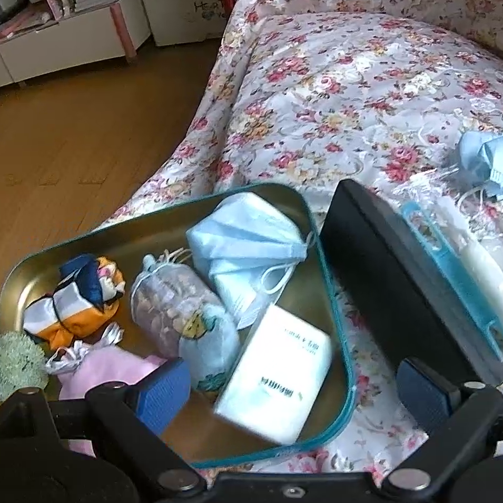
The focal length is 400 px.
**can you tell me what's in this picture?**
a gripper is reaching over a teal-rimmed tray of small pouches, a blue face mask and a white box, set on a bed with a black box-like object and other items beside it and a wooden floor behind.

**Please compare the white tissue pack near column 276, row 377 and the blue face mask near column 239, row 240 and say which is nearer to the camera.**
white tissue pack

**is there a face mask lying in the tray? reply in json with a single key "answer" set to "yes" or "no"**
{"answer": "yes"}

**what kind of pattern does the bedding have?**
it has a floral pattern with pink and red flowers on a pale background.

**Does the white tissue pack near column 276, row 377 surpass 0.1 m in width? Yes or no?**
No.

